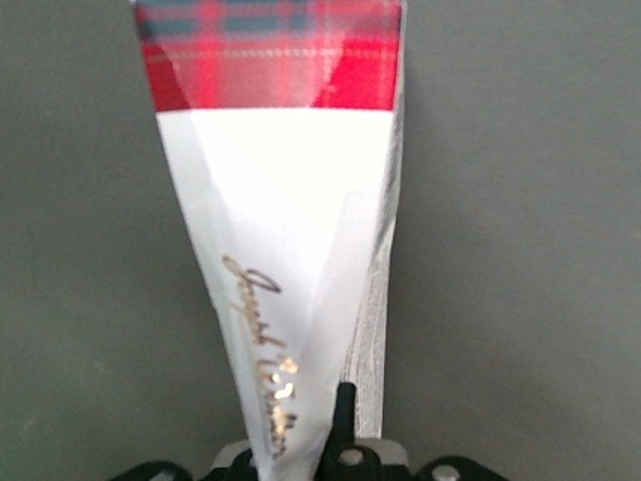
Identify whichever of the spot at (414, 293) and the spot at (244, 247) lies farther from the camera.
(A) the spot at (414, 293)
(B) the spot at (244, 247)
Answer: (A)
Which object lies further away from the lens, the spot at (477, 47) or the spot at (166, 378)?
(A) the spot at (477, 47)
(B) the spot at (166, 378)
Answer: (B)
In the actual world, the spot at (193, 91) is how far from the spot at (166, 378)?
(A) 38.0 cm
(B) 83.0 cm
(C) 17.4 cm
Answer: (C)
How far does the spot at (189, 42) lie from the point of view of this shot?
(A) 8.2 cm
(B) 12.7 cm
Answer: (A)
